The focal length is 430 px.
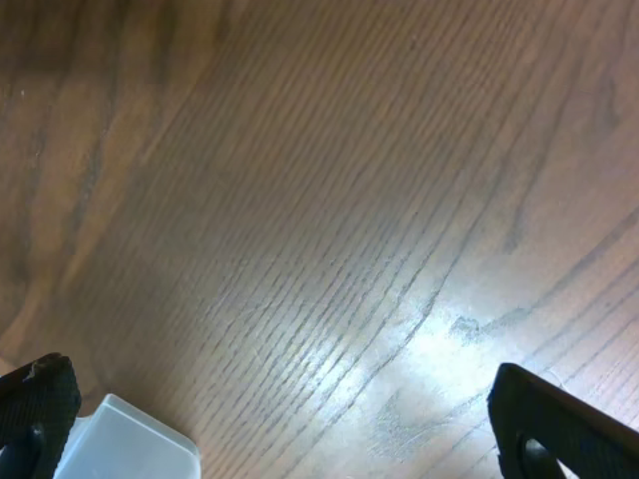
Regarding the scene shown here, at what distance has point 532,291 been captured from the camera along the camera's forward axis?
0.25 meters

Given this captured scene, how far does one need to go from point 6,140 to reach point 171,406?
0.16 metres

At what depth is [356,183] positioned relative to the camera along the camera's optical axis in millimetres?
217

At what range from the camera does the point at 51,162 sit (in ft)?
0.63

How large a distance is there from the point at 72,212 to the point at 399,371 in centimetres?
19.3

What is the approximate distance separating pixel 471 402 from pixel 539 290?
0.07 metres

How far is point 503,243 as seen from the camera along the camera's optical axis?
23.7 centimetres

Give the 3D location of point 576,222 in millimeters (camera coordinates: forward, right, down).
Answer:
(240, 135, -9)

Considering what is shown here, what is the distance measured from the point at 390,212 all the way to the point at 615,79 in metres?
0.13

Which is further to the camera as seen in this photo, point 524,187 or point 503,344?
point 503,344

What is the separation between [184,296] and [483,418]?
188mm

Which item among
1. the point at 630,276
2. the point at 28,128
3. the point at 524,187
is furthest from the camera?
the point at 630,276

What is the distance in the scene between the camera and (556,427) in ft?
0.25

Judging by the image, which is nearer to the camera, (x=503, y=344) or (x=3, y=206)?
(x=3, y=206)

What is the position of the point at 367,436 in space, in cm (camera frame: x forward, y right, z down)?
(25.7, 2.7, 11.6)

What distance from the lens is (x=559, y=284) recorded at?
9.80 inches

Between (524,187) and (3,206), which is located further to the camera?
(524,187)

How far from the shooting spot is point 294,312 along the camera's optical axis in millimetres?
230

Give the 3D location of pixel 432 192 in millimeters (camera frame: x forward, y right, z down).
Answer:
(224, 56, -24)

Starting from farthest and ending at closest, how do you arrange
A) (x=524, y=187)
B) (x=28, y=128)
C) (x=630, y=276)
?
1. (x=630, y=276)
2. (x=524, y=187)
3. (x=28, y=128)

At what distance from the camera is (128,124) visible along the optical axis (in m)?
0.19

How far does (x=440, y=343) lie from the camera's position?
0.25m

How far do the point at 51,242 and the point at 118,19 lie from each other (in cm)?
11.0
